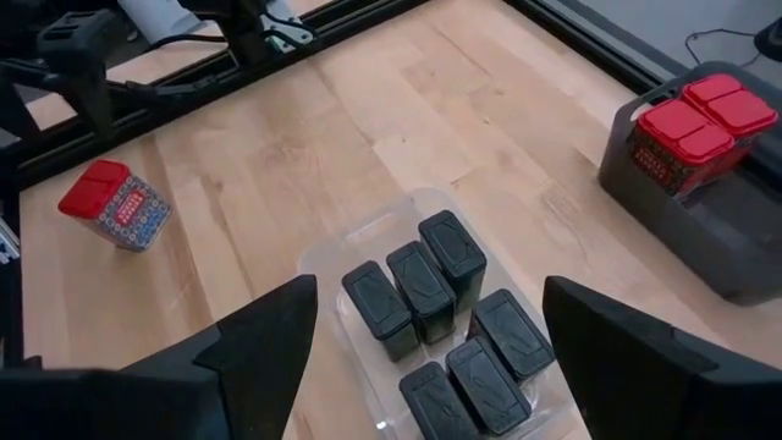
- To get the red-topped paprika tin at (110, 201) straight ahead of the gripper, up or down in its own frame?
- Down.
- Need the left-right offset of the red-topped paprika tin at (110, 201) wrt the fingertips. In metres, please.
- 0.291 m to the left.
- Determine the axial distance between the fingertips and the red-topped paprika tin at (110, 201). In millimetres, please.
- ~271 mm.
